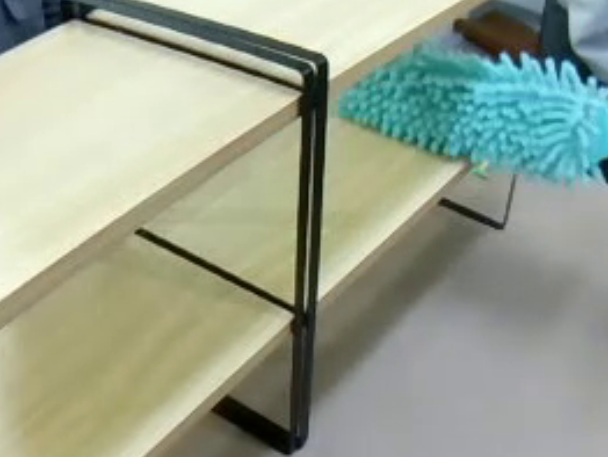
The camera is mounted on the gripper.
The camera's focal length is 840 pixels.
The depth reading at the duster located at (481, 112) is 73.6 cm.
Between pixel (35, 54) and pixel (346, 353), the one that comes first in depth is pixel (35, 54).
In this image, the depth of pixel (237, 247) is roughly 66.6 cm.
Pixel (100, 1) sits 56.3 cm from the camera.
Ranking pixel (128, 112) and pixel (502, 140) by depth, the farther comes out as pixel (502, 140).
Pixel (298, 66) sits 48.8 cm from the camera.
